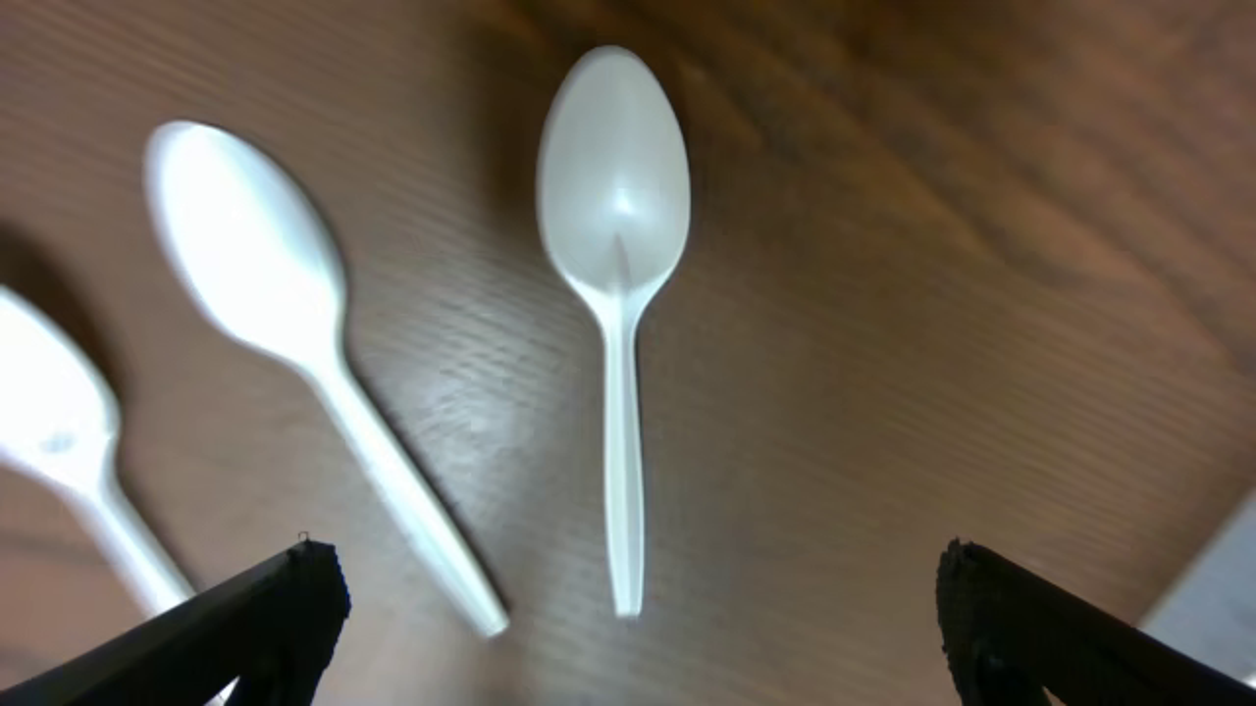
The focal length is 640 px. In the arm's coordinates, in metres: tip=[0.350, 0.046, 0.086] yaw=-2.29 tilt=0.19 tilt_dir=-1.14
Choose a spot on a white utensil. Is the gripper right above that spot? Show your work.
White utensil: at (59, 408)
Spot straight below the gripper: (603, 386)
Gap right in the image ≈ -0.148 m
Gap up in the image ≈ -0.004 m
Image right, in the arm's axes = (cos(yaw), sin(yaw)) = (cos(-2.29), sin(-2.29)) = (-0.659, -0.752)
Image up, in the arm's axes = (-sin(yaw), cos(yaw)) = (0.752, -0.659)
Move = gap right * image right + gap up * image up = -0.148 * (-0.659, -0.752) + (-0.004) * (0.752, -0.659) = (0.095, 0.114) m
New position = tip + move = (0.350, 0.046) + (0.095, 0.114) = (0.445, 0.160) m
Distance to move = sqrt(0.095^2 + 0.114^2) = 0.148 m
Lined up (within 0.02 m)? 0.148 >= 0.02, so no
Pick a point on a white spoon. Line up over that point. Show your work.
White spoon: at (613, 175)
Spot straight below the gripper: (603, 386)
Gap right in the image ≈ 0.002 m
Gap up in the image ≈ 0.059 m
Image right, in the arm's axes = (cos(yaw), sin(yaw)) = (cos(-2.29), sin(-2.29)) = (-0.659, -0.752)
Image up, in the arm's axes = (-sin(yaw), cos(yaw)) = (0.752, -0.659)
Move = gap right * image right + gap up * image up = 0.002 * (-0.659, -0.752) + 0.059 * (0.752, -0.659) = (0.043, -0.040) m
New position = tip + move = (0.350, 0.046) + (0.043, -0.040) = (0.393, 0.006) m
Distance to move = sqrt(0.043^2 + (-0.040)^2) = 0.059 m
Already lined up (within 0.02 m)? 0.059 >= 0.02, so no
